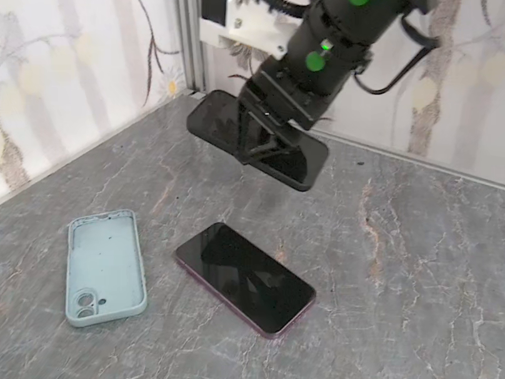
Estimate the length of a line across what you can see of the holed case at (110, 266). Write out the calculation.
True span ≈ 7.8 cm
Endpoints: (66, 274), (142, 262)
Apparent span = sqrt((142 - 66)^2 + (274 - 262)^2) = 77 px
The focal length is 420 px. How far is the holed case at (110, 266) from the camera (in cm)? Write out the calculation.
Depth = focal length * true span / apparent span = 420 * 7.8 / 77 = 42.5 cm
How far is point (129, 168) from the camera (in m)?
0.58
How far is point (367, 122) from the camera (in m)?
0.69
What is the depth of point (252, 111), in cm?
36.5
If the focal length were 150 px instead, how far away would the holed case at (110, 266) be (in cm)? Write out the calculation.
Depth = focal length * true span / apparent span = 150 * 7.8 / 77 = 15.2 cm
